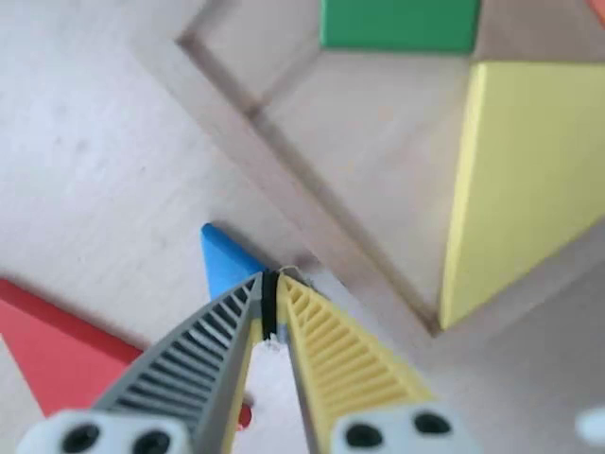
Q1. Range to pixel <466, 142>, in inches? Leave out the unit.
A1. 4.2

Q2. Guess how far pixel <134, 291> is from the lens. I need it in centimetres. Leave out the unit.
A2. 13.1

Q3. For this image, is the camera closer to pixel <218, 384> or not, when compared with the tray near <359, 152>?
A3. Yep.

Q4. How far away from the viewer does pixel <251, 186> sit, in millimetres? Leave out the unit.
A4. 117

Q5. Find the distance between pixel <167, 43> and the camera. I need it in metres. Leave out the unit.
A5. 0.105

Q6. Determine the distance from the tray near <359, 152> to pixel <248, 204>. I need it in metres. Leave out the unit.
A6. 0.034

